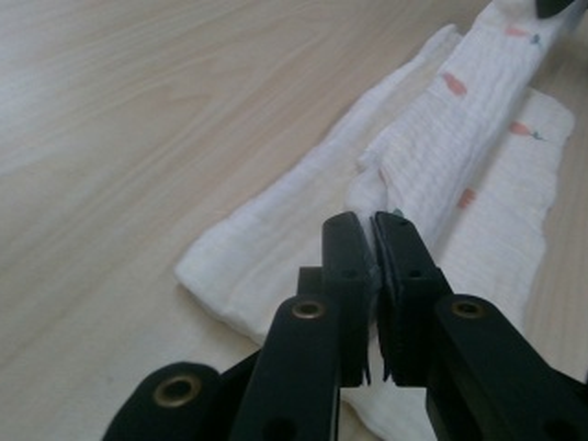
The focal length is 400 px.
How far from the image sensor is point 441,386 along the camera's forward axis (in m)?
0.070

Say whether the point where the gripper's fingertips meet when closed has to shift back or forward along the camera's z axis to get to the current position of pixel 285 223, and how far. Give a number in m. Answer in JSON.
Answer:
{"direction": "forward", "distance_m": 0.072}

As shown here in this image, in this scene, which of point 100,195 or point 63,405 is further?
point 100,195

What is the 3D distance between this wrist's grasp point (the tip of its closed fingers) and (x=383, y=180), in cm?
6.5

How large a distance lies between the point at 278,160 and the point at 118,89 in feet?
0.322

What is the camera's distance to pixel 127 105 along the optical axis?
221mm

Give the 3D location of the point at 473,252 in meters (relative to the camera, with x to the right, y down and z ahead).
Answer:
(0.092, 0.017, 0.198)

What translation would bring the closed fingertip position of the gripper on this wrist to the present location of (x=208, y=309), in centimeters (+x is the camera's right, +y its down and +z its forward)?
(-5.2, 2.7, 4.6)

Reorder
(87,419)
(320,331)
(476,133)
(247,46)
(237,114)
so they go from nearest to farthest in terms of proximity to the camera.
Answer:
(320,331) → (87,419) → (476,133) → (237,114) → (247,46)

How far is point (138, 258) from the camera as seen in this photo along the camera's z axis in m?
0.171

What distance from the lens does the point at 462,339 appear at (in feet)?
0.205

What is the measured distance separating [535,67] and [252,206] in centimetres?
20.1

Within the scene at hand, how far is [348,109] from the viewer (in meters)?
0.249

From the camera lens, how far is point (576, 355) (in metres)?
0.173

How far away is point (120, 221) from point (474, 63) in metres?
0.215

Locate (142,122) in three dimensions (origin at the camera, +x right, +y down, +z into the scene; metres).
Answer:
(-0.079, -0.052, 0.216)

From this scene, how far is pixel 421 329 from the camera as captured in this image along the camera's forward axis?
7.7 cm

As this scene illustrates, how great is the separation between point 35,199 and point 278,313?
154mm

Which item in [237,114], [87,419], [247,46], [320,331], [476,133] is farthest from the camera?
[247,46]

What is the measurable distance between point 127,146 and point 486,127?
0.613 feet

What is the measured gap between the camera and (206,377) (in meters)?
0.061

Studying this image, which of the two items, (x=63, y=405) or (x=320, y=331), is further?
(x=63, y=405)

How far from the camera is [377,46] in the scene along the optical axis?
299 mm

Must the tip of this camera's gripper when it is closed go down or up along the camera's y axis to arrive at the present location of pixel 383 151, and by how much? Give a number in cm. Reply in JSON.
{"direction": "up", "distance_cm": 4.0}

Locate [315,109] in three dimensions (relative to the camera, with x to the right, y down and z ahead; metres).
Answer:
(0.013, -0.068, 0.244)

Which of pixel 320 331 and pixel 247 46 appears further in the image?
pixel 247 46

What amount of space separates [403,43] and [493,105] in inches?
4.84
